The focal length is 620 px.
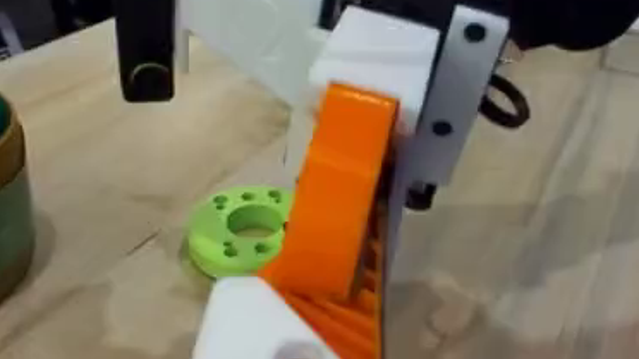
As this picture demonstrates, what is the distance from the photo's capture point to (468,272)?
418 millimetres

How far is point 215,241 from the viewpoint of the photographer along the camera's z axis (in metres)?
0.41

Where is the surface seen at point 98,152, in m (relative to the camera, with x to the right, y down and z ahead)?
(-0.180, -0.022, 0.534)

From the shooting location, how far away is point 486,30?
0.19 m

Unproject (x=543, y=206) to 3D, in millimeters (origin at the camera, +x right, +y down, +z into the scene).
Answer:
(178, 22, 482)

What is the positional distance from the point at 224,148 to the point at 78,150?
117mm

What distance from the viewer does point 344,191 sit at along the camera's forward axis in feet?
0.48

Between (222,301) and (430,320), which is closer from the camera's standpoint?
(222,301)

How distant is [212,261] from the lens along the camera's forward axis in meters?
0.40

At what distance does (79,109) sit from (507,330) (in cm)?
42.9

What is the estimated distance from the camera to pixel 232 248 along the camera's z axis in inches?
15.95

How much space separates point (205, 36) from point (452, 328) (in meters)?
0.22

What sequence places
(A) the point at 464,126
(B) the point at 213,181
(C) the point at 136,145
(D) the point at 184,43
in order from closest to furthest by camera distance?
(A) the point at 464,126 → (D) the point at 184,43 → (B) the point at 213,181 → (C) the point at 136,145

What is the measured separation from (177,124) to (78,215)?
142 millimetres

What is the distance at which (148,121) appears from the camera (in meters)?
0.58

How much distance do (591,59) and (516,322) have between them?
1.521 feet

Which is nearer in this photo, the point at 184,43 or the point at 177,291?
the point at 184,43

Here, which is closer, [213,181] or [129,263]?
[129,263]

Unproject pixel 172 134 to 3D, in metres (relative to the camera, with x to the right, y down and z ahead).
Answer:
(-0.126, -0.038, 0.560)

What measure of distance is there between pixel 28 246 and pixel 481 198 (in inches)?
12.65

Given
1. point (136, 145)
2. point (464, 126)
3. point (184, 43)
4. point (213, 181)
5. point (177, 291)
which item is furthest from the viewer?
point (136, 145)

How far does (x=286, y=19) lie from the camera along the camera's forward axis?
0.25m

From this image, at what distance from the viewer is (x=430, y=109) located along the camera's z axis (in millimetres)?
214
